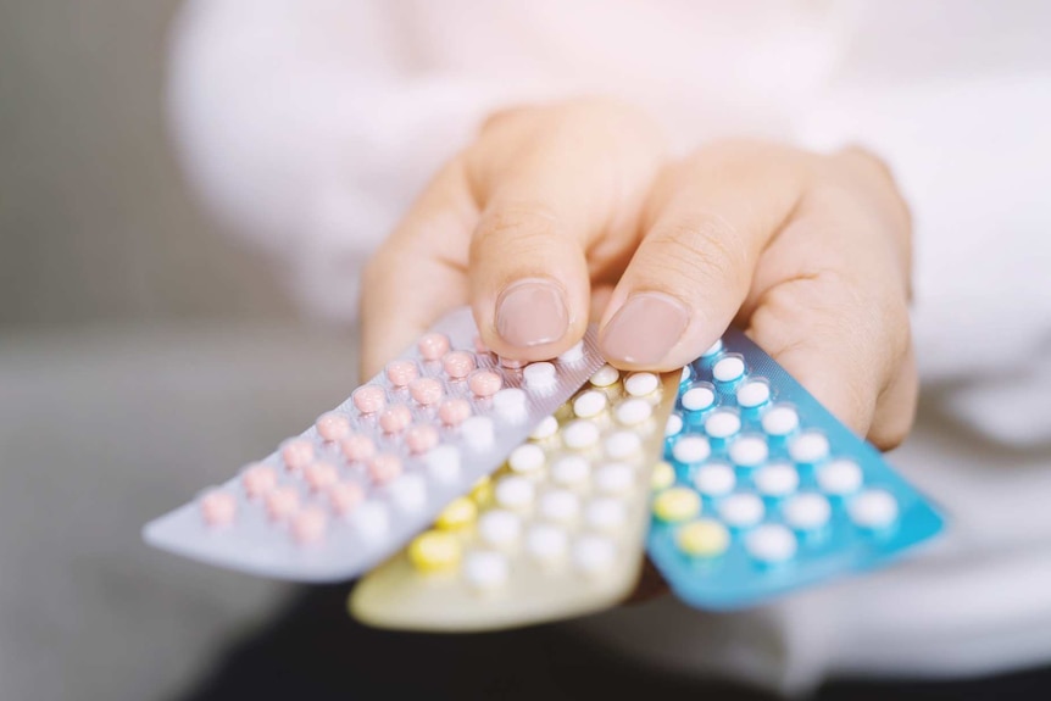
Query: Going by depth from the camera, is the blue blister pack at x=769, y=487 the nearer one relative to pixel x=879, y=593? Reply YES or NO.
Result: YES.
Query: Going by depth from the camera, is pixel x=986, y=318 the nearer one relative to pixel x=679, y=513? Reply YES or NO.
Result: NO.
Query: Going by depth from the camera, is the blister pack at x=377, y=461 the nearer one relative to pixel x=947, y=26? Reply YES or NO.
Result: YES.
